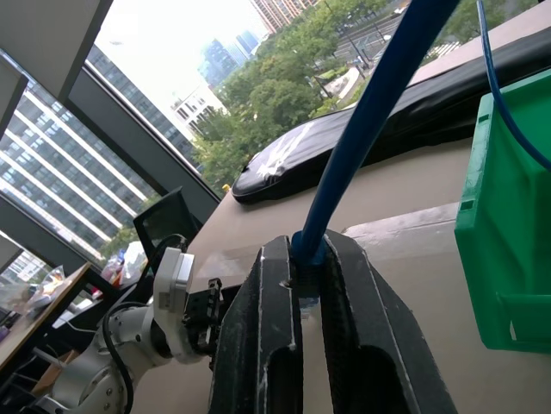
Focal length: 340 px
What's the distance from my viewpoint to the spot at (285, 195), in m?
0.597

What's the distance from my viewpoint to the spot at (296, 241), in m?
0.085

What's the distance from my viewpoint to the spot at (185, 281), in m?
0.293

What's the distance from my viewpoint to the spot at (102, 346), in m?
0.323

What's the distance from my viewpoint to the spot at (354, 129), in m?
0.064

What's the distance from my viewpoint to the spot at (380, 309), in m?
0.065

